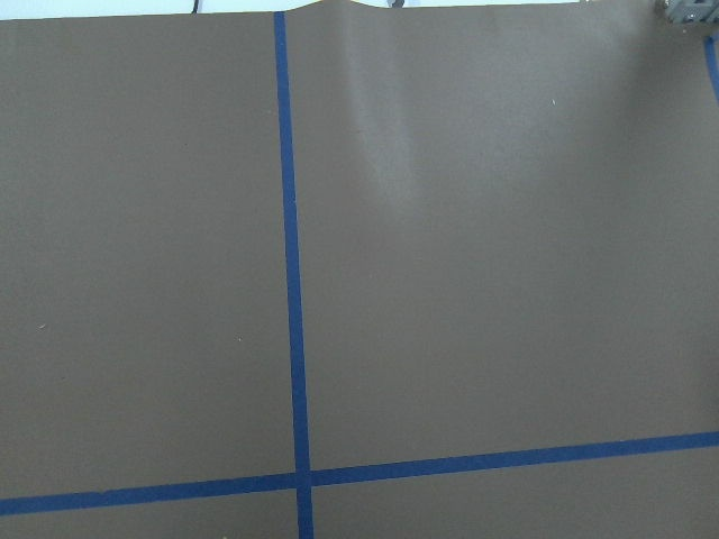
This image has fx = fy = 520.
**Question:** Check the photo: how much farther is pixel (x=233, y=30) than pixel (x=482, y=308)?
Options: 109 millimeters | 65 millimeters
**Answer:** 65 millimeters

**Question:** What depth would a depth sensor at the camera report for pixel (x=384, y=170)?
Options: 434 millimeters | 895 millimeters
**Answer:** 434 millimeters

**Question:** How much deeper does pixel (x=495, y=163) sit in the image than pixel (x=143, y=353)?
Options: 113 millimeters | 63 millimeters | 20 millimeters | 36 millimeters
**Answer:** 63 millimeters

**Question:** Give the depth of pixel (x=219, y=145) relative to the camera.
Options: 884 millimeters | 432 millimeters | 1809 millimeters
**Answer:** 432 millimeters

